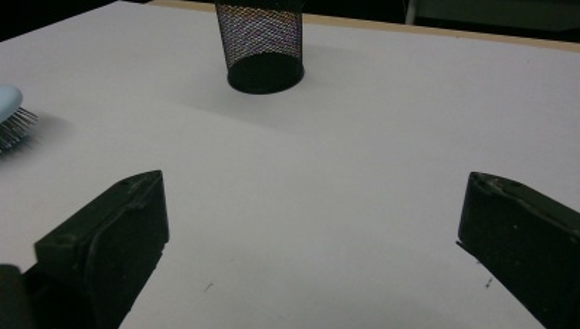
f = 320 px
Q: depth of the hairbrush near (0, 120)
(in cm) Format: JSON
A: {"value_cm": 23.6}
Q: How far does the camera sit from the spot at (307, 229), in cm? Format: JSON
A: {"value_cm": 19.4}
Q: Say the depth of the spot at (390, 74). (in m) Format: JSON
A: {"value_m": 0.326}
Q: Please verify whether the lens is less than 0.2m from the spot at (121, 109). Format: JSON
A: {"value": false}
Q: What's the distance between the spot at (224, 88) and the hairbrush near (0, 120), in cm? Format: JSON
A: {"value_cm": 18.4}
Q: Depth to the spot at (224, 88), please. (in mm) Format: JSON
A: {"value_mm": 326}
